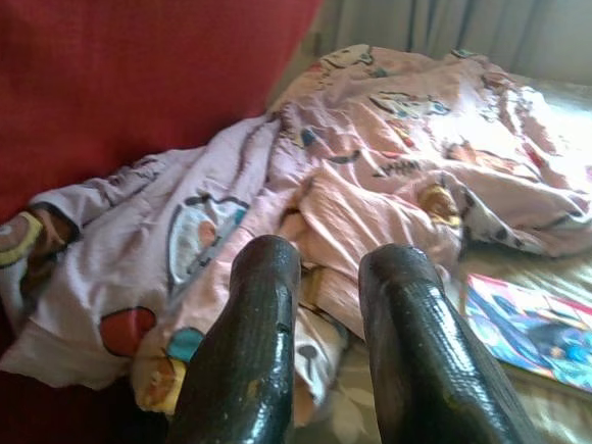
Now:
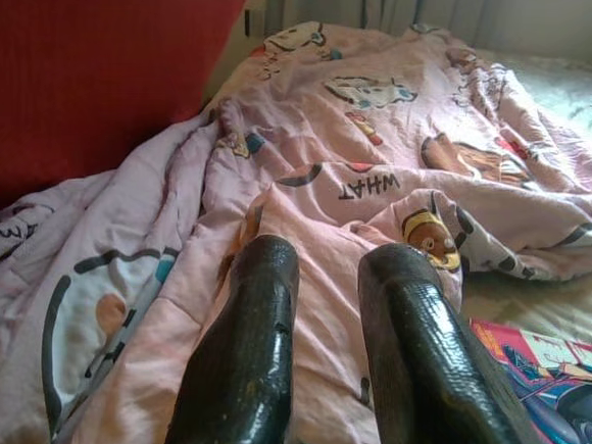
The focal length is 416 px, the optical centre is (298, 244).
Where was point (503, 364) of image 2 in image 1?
[490, 303]
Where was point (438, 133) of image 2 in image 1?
[463, 141]
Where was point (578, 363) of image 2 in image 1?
[549, 309]
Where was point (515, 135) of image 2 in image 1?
[535, 147]
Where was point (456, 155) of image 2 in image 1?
[476, 158]
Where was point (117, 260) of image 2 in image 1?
[211, 201]
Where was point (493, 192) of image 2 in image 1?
[496, 179]
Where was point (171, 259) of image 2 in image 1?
[244, 209]
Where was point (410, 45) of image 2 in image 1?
[449, 68]
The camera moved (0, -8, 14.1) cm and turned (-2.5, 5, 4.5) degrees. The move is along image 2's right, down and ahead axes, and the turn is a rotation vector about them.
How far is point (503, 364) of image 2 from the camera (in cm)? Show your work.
Match in image 1: (490, 303)
Lens distortion: small
Corrected for the turn = (490, 303) rotated by (2.5, -5, -4.5) degrees = (450, 270)
Disparity in y = 270 - 364 = -94 px
Pixels from centre = 270 - 244 = 26 px
Depth = (focal length * move down - pixels from centre * move ahead) / disparity = (416 * (-8) - 26 * 14.1) / (-94) = (-3328 - 366.6) / (-94) = -3694.6 / (-94) = 39.3 cm
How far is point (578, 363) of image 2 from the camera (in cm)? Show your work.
Match in image 1: (549, 309)
Lens distortion: small
Corrected for the turn = (549, 309) rotated by (2.5, -5, -4.5) degrees = (504, 270)
Disparity in y = 270 - 363 = -93 px
Pixels from centre = 270 - 244 = 26 px
Depth = (focal length * move down - pixels from centre * move ahead) / disparity = (416 * (-8) - 26 * 14.1) / (-93) = (-3328 - 366.6) / (-93) = -3694.6 / (-93) = 39.7 cm
